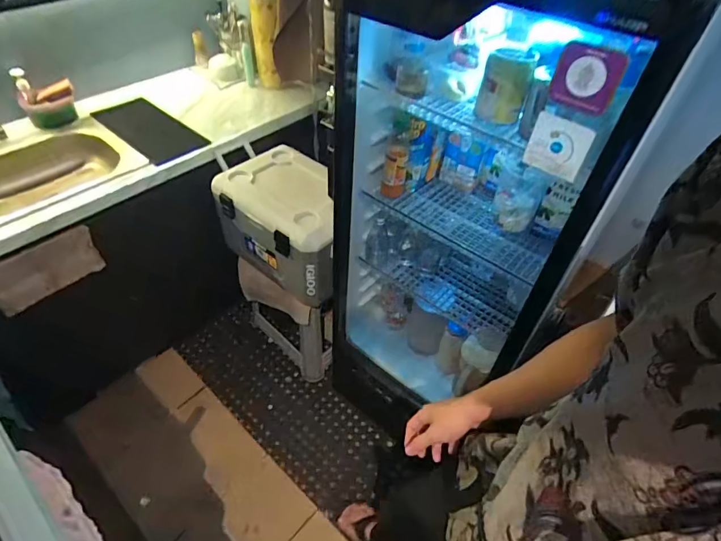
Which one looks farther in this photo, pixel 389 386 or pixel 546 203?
pixel 389 386

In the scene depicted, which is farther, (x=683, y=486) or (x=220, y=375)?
(x=220, y=375)

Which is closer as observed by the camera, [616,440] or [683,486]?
[683,486]

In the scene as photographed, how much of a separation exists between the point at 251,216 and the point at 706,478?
1159 millimetres

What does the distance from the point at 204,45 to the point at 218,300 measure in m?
1.028

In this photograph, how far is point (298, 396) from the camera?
1.607 meters

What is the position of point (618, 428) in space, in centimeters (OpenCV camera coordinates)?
(16.6, 10.2, 27.3)

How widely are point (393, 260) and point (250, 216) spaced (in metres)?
0.441

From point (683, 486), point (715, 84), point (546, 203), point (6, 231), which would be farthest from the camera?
point (6, 231)

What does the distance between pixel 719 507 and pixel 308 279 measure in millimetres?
1079

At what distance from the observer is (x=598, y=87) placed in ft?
1.699

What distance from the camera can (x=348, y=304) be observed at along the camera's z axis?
1.332m

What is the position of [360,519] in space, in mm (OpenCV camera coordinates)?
(-1, 760, 1293)

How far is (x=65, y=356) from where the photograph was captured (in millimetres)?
1496

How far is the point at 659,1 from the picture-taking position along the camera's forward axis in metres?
0.452

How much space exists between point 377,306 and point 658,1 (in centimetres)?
102.0

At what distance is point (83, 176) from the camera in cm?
137.7

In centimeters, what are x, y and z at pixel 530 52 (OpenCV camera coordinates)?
(27.2, -34.8, 67.7)

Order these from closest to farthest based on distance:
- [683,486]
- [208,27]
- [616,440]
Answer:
[683,486], [616,440], [208,27]

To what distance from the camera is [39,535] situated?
24.35 inches

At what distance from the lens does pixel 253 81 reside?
1713 mm

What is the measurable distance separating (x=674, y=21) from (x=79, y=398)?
1.872 metres

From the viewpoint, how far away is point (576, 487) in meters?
0.318
